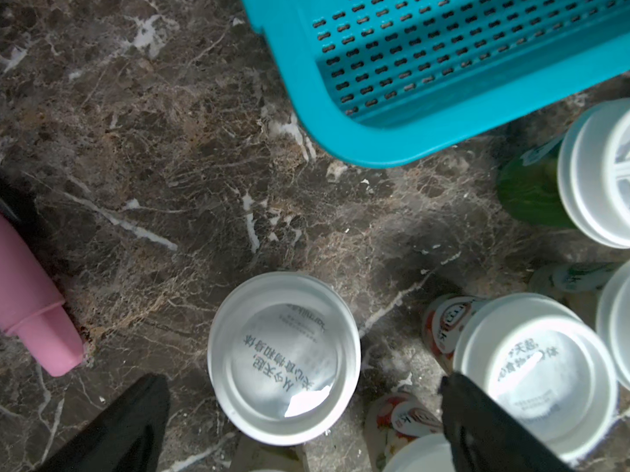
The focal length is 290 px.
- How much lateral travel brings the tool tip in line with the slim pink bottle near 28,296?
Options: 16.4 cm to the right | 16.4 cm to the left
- 16.4 cm to the left
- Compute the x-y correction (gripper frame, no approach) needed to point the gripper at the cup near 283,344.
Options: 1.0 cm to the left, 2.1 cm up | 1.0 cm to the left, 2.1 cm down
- 1.0 cm to the left, 2.1 cm down
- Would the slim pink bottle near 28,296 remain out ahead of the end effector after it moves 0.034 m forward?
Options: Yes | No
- Yes
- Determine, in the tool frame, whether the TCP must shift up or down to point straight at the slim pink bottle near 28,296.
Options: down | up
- down
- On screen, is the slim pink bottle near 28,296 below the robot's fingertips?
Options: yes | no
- no
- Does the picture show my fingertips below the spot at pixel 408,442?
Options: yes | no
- no
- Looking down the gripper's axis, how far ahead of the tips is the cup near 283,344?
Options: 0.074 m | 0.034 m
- 0.034 m
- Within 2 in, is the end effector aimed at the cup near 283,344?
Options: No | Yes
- Yes
